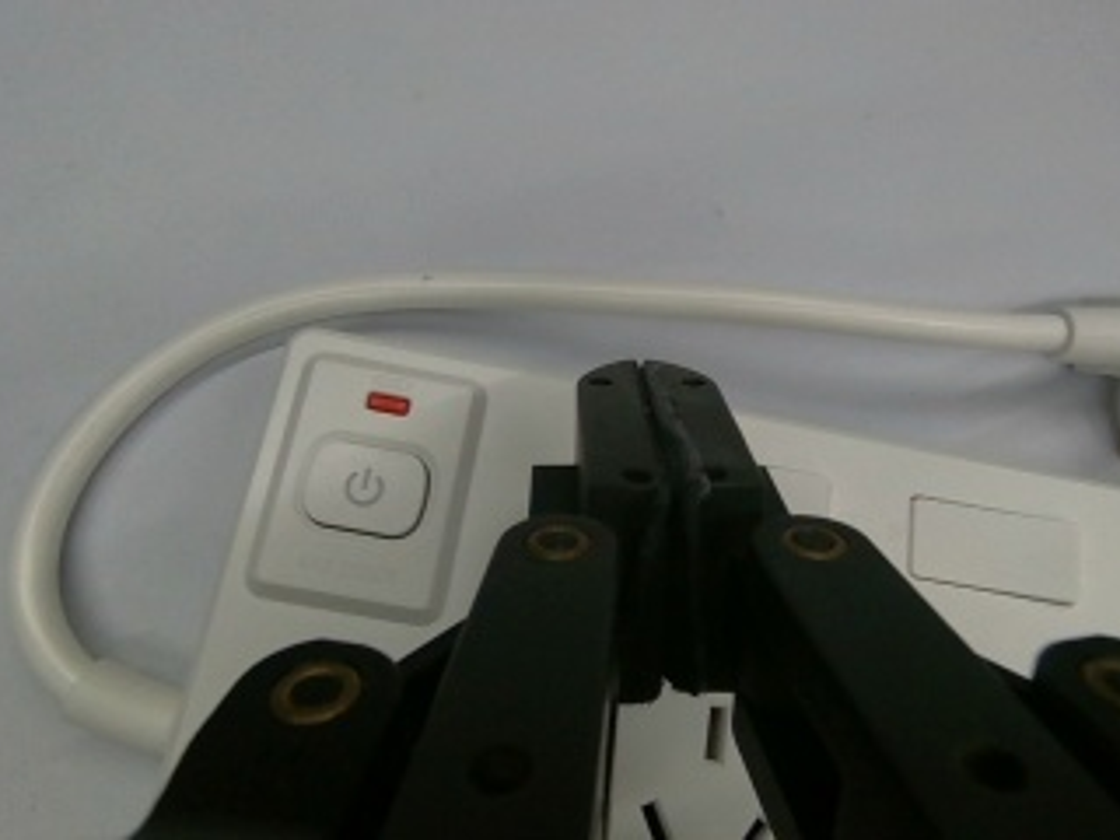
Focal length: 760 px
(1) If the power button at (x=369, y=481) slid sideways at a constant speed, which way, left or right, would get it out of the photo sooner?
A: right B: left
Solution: B
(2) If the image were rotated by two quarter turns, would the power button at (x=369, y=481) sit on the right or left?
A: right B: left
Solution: A
